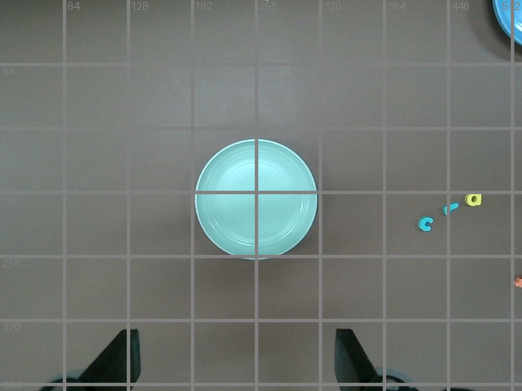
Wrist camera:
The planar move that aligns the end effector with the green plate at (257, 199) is 0.6cm to the right and 4.6cm up.
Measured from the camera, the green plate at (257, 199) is 55.9cm away.
